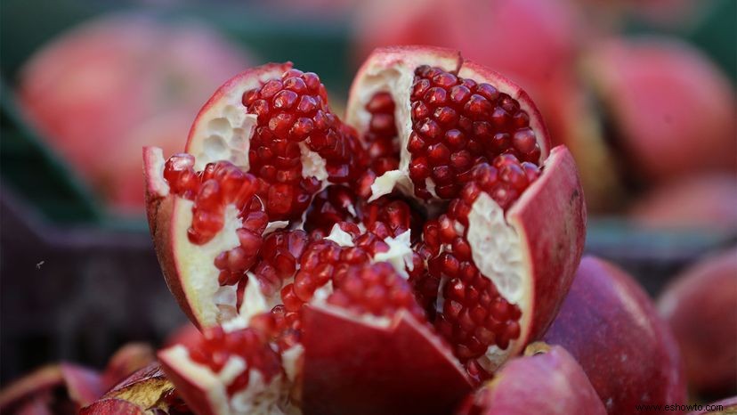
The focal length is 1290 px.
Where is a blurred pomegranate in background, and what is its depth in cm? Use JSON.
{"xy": [123, 94], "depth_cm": 60.8}
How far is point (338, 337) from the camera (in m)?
0.214
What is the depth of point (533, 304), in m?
0.230
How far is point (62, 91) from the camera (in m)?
0.600
